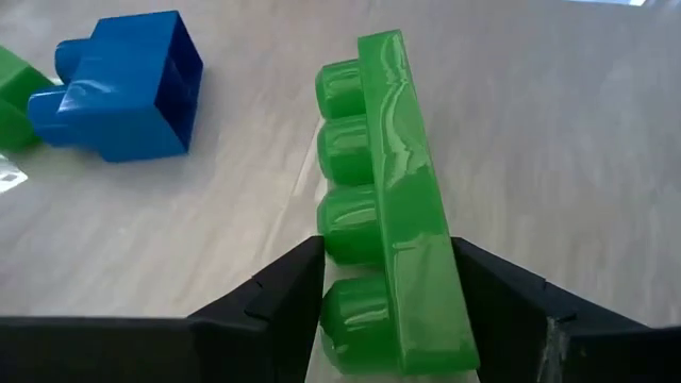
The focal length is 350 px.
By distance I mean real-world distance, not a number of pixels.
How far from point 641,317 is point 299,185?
12.9 cm

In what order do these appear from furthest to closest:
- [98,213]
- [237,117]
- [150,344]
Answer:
1. [237,117]
2. [98,213]
3. [150,344]

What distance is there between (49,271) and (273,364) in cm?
12.3

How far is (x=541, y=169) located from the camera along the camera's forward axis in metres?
0.14

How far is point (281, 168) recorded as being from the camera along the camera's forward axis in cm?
15.1

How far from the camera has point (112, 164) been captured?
157 millimetres

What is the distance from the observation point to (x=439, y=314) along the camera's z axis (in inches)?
3.16

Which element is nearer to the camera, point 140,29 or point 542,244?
point 542,244

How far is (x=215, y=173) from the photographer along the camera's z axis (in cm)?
15.1

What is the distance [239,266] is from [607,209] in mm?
143

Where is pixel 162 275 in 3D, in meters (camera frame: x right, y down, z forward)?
(-0.068, 0.030, 0.128)

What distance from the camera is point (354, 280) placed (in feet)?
0.32

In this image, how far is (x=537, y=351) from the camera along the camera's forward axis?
0.198 feet

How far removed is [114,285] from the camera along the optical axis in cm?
12.7

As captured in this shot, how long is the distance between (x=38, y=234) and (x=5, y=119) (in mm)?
54

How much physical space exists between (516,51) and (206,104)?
0.16 meters

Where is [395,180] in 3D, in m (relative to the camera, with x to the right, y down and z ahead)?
(0.015, -0.004, 0.099)

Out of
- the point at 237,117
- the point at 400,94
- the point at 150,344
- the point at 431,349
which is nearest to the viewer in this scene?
the point at 150,344

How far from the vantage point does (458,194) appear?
0.14 meters

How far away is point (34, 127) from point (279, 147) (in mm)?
100

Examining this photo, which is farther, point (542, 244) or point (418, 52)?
point (418, 52)

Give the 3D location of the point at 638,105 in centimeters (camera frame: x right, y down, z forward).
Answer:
(13.7, -4.1, 15.8)

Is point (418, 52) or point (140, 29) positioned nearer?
point (140, 29)
